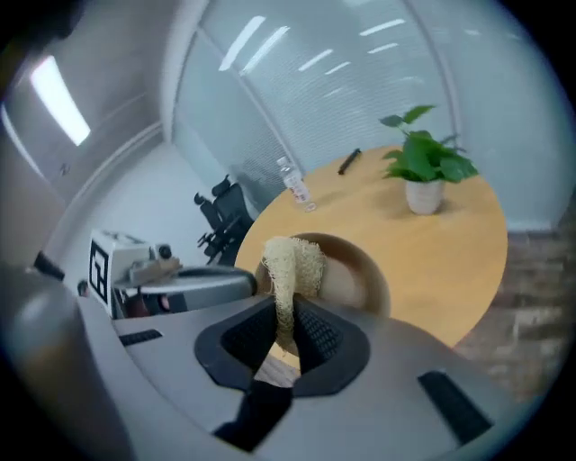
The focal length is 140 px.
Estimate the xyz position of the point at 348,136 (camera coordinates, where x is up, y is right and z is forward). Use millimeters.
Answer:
(578, 377, 714)

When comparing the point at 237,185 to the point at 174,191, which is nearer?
the point at 237,185

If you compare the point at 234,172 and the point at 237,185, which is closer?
the point at 237,185

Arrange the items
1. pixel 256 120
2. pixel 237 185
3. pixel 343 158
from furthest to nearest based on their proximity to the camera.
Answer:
pixel 237 185 > pixel 256 120 > pixel 343 158

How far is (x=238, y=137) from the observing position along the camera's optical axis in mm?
1239

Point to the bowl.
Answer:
(355,269)

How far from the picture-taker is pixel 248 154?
1367 millimetres

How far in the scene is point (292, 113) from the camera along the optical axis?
79.2 cm

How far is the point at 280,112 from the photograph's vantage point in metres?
0.824

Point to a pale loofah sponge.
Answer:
(291, 261)

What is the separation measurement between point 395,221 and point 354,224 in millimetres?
108

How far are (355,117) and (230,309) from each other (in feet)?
3.173

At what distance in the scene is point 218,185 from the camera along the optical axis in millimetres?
1527

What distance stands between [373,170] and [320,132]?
543mm

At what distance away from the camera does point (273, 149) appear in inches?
46.01

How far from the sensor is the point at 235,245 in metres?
1.553

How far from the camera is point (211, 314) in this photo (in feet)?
0.201

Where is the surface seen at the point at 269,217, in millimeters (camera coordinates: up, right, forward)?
(62, -104, 738)

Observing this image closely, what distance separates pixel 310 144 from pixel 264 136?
1.545 feet
